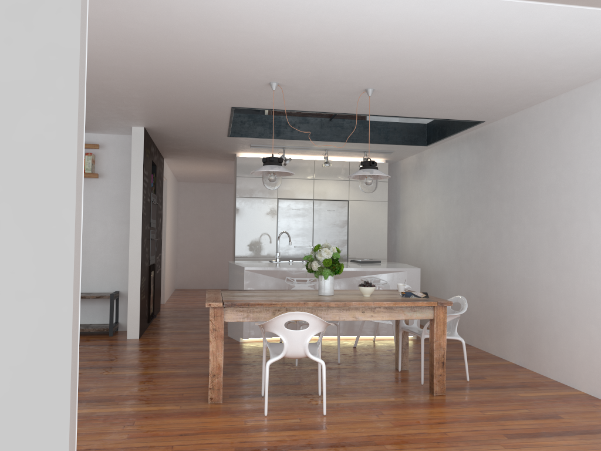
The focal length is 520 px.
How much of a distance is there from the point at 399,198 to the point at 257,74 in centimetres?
481

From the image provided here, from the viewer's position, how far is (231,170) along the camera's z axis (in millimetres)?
10045

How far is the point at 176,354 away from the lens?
5345 millimetres

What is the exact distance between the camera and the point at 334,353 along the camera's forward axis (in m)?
5.52

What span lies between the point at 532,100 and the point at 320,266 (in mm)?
2504

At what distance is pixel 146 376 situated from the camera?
14.7 ft

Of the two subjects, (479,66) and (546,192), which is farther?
(546,192)

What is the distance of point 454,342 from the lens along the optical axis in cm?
624

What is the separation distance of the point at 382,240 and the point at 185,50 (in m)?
5.26

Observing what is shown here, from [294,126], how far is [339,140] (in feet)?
2.03

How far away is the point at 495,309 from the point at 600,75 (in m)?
2.56

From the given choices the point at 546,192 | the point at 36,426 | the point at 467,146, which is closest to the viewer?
the point at 36,426

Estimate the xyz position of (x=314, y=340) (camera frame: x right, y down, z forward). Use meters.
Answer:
(0.17, 1.37, 6.18)

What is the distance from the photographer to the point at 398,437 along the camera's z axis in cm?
318

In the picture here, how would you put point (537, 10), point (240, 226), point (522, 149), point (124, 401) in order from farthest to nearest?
point (240, 226) > point (522, 149) > point (124, 401) > point (537, 10)

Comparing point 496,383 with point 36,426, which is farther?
point 496,383

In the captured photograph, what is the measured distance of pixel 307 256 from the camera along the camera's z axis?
4328 mm

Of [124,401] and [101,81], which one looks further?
[101,81]

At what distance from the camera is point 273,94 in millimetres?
4718

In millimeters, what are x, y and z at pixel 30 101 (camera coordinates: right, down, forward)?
(-955, -439, 1840)

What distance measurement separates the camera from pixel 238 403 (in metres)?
3.79

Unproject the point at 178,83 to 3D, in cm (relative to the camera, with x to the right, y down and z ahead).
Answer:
(-104, -121, 443)

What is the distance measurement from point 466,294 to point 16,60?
5.46 m
